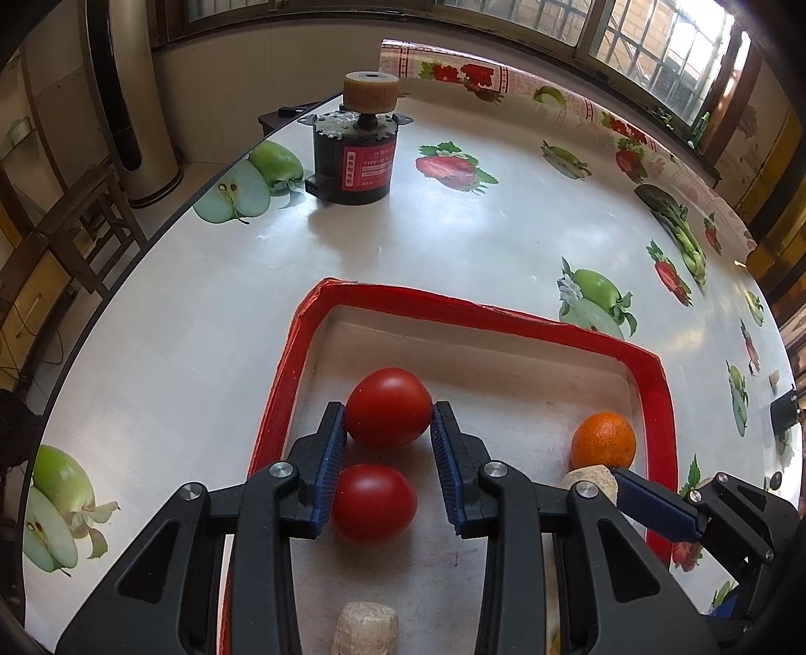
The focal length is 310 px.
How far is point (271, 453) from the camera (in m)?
0.10
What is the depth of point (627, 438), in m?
0.11
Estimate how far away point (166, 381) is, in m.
0.13
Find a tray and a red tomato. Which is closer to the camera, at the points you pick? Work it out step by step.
Tray: pixel (519, 378), depth ≈ 15.0 cm
Red tomato: pixel (387, 410), depth ≈ 10.8 cm
Compare the depths: 10.8 < 15.0
Answer: red tomato
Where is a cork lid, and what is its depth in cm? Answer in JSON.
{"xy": [371, 91], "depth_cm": 14.2}
